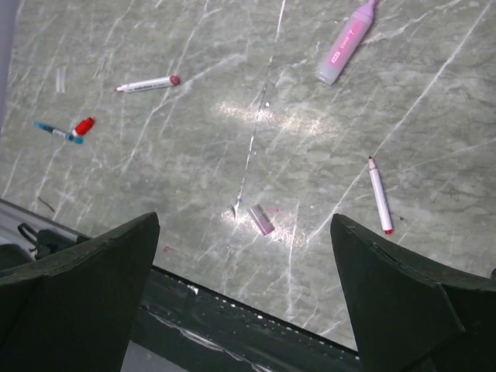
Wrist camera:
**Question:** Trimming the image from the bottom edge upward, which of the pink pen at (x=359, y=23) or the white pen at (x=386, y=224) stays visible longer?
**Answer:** the pink pen

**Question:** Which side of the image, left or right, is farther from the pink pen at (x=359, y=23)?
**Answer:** left

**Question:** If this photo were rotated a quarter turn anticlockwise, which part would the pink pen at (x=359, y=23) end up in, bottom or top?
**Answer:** top

